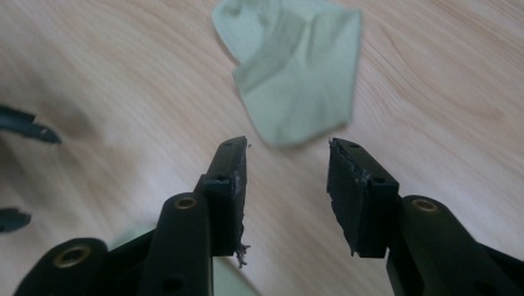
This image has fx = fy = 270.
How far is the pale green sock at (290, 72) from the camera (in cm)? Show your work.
Actual size ≈ 8.4 cm
Edges: (234, 72), (354, 72)
Size in the image = 354 - 234 = 120 px
Distance from the camera = focal length · actual size / size in the image = 270 · 8.4 / 120 = 18.9 cm
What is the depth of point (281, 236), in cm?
16.9
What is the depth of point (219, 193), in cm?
7.4
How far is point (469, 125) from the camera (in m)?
0.17
